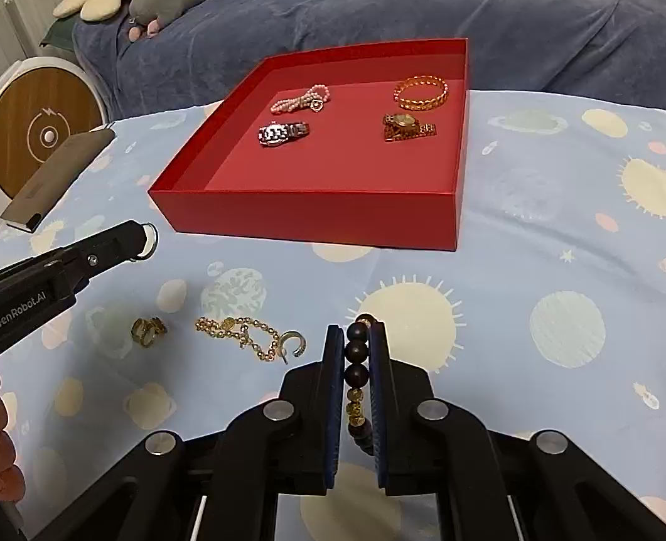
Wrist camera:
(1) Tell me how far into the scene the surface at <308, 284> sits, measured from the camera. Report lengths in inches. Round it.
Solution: Looks like 10 inches.
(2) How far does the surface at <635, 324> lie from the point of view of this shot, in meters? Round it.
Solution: Maybe 0.17 meters.
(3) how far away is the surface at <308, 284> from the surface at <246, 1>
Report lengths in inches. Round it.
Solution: Estimated: 38 inches.
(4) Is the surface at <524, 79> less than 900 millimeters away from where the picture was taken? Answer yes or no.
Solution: yes
